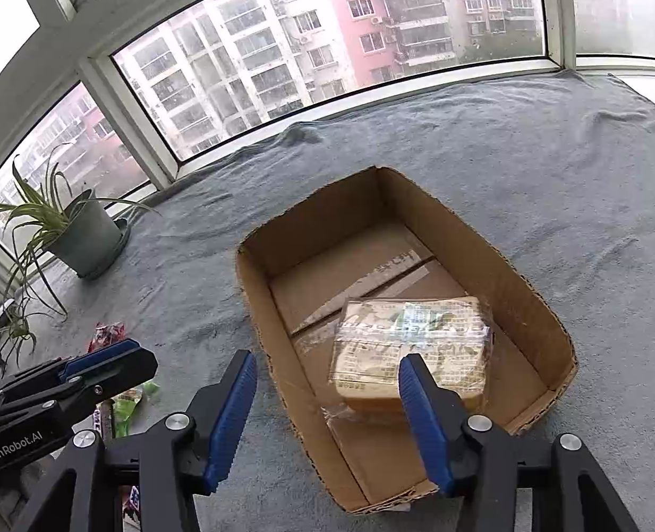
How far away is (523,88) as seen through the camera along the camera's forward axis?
1.521 ft

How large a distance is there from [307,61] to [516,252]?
0.48m

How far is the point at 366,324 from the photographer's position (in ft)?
0.77

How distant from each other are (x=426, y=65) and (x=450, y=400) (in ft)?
2.09

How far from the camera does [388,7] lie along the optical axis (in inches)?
17.31

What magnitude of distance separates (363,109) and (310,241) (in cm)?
34.5

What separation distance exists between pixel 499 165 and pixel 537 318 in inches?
9.62

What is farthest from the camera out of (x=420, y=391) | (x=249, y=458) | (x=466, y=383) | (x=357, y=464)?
(x=249, y=458)

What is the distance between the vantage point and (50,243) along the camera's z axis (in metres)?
0.41

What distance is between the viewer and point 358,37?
1.583ft

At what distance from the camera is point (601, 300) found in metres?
0.21

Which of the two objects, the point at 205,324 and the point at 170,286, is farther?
the point at 170,286

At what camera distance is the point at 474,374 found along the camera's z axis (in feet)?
0.60

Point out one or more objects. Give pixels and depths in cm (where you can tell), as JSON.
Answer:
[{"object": "open cardboard box", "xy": [509, 280], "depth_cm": 20.4}, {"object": "box floor", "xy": [349, 259], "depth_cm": 32.8}, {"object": "potted plant", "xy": [86, 238], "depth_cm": 46.1}, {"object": "clear-wrapped tan snack package", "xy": [408, 333]}]

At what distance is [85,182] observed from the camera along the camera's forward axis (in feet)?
1.92

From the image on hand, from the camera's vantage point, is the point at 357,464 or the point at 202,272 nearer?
the point at 357,464

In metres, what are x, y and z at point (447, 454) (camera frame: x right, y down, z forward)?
(0.029, 0.046, 0.066)

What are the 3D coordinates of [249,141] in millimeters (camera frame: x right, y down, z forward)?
(-145, -236, 576)
